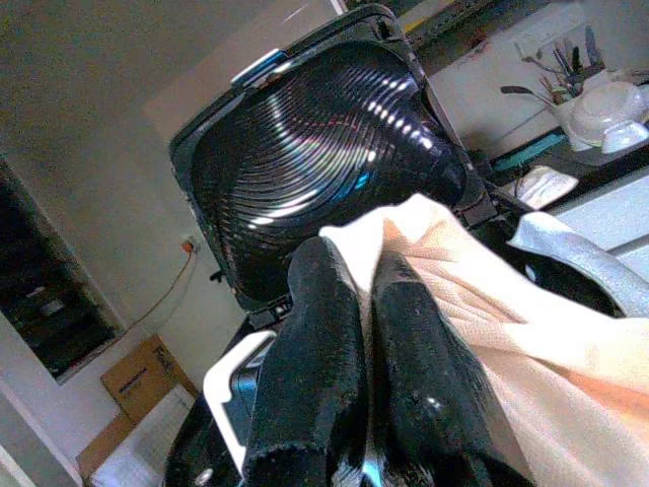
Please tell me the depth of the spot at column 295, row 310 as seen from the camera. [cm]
Approximately 7.1 centimeters.

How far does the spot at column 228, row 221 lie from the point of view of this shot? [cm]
That's 77.9 centimeters.

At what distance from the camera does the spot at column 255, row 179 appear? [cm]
I'd estimate 75.1 centimeters.

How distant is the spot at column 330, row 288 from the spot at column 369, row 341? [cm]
That's roughly 1.2 centimeters.

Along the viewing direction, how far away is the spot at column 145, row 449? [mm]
Somewhere near 991 millimeters.

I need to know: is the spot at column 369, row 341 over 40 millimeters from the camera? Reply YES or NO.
YES.

